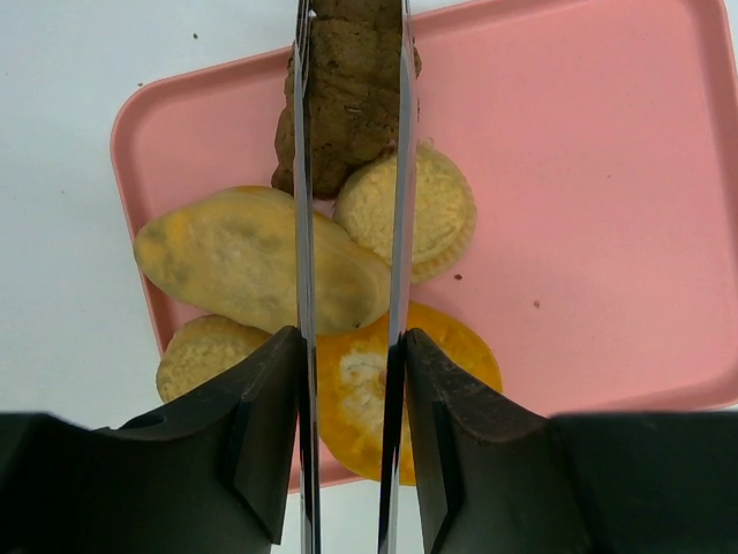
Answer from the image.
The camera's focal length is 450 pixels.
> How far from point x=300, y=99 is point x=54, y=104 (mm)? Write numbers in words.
one hundred fifty-six millimetres
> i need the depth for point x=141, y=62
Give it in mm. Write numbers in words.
two hundred thirty-four millimetres
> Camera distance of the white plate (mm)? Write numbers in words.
no white plate in view
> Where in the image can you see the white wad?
white wad not found
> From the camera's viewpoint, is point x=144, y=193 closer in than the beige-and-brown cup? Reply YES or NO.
not visible
